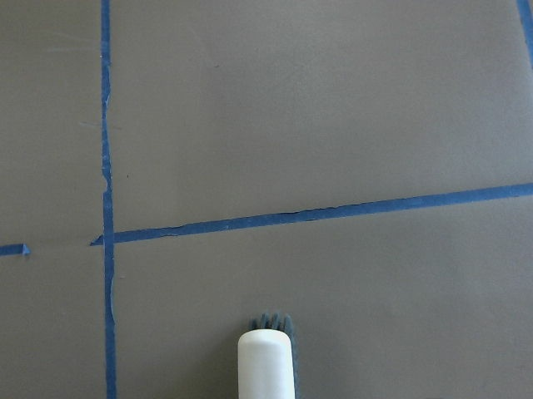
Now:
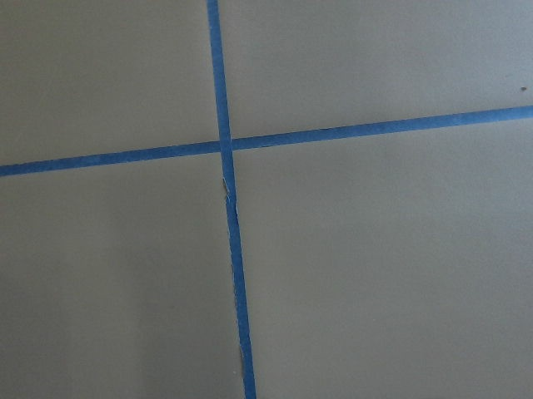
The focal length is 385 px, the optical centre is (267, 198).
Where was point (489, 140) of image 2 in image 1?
out of view
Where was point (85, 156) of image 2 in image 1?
[407, 198]
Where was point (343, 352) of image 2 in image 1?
out of view
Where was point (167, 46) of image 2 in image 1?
[489, 87]
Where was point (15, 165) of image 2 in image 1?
[329, 209]
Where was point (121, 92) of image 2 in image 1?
[442, 133]
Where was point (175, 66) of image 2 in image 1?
[499, 105]
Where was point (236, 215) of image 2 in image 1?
out of view
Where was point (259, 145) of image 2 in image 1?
out of view
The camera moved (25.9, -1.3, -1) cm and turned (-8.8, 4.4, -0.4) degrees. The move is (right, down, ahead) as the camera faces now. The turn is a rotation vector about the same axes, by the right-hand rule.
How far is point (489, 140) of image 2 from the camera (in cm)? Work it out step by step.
In image 1: out of view, so can't triangulate
Depth by eye ≈ 32.8 cm
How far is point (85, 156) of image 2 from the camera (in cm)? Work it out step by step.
In image 1: (407, 198)
Lens distortion: small
Without the rotation = (407, 198) rotated by (8.8, -4.4, 0.4) degrees = (376, 140)
Parallax in x = 376 − 85 = 291 px
Pixels from centre = 376 − 267 = 109 px
Depth = (focal length × move right − pixels from centre × move ahead) / parallax = (385 × 25.9 − 109 × (-1)) / 291 = (9971.5 − (-109)) / 291 = 10080.5 / 291 = 34.6 cm
